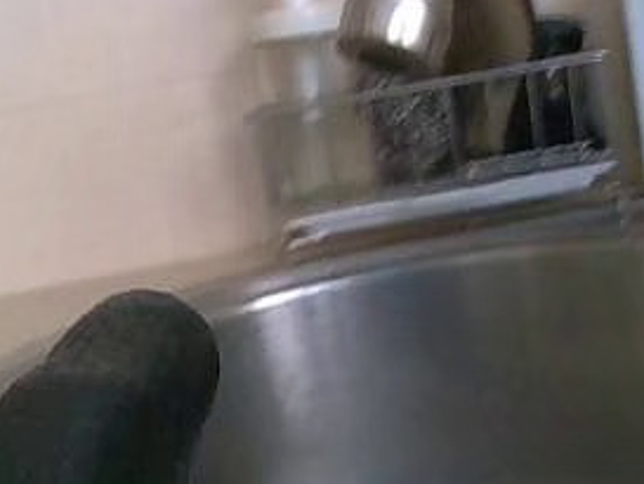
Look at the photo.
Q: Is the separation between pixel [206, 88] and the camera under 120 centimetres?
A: yes
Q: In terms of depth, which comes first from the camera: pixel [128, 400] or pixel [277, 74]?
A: pixel [128, 400]
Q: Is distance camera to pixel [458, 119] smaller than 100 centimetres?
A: yes
